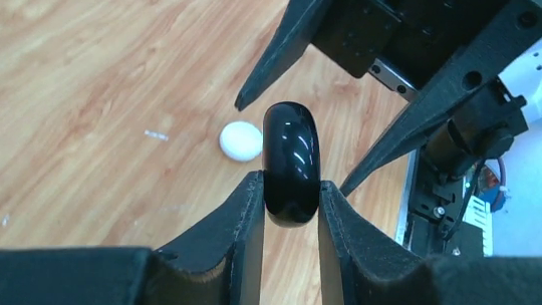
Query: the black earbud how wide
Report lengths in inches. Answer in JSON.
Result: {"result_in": 0.8}
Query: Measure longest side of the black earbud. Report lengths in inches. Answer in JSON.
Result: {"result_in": 1.8}
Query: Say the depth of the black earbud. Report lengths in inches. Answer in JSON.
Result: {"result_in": 5.4}
